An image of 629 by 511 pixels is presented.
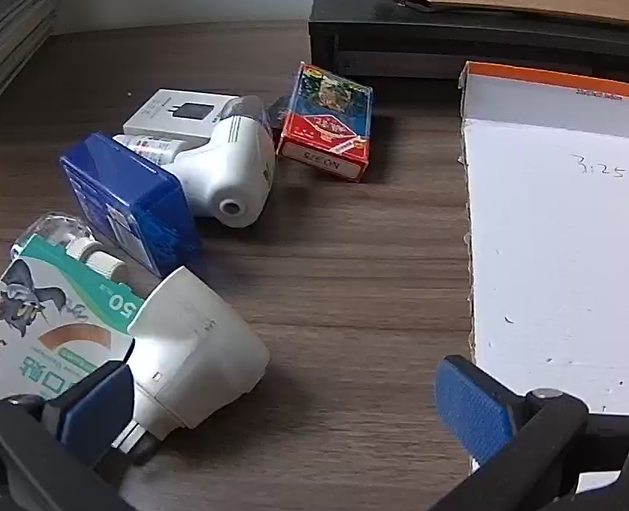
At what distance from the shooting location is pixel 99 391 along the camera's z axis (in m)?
0.105

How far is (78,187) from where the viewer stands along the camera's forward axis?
32.1 cm

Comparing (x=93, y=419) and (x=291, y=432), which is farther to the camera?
(x=291, y=432)

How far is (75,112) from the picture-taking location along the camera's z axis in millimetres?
465

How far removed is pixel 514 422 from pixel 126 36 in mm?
622

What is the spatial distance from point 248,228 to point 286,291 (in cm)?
5.7

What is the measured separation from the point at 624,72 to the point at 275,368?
374mm

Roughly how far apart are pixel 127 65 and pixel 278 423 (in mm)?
425

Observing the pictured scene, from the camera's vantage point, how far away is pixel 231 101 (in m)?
0.409

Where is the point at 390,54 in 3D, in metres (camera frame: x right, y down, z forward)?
(0.066, -0.171, 0.460)

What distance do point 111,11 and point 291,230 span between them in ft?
1.480

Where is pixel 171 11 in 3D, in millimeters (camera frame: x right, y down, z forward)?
(-167, -288, 608)

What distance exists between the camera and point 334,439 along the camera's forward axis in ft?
0.796

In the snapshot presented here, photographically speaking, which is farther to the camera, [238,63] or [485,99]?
[238,63]

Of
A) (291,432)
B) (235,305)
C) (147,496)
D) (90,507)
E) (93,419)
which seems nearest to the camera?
(90,507)

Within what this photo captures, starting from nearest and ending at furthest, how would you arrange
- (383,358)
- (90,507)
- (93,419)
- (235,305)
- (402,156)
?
(90,507) < (93,419) < (383,358) < (235,305) < (402,156)

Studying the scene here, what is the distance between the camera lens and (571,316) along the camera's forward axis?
28.4cm

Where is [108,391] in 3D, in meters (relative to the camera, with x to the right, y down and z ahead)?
(-0.042, 0.028, 0.109)

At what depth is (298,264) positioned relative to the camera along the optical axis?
1.055 ft

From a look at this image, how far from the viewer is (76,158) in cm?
30.8

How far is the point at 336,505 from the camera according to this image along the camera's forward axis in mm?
219

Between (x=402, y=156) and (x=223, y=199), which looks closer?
(x=223, y=199)

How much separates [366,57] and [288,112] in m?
0.136
